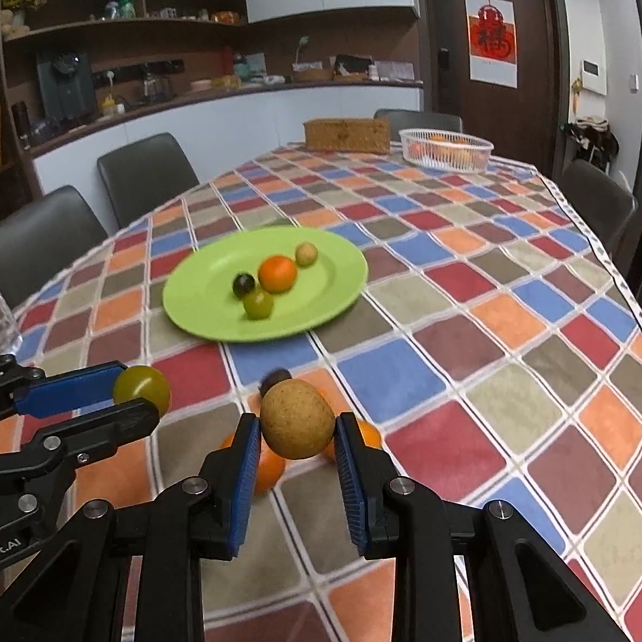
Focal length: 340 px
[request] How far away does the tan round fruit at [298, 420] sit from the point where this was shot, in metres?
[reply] 0.111 metres
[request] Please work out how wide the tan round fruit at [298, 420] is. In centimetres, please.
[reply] 2.6 centimetres
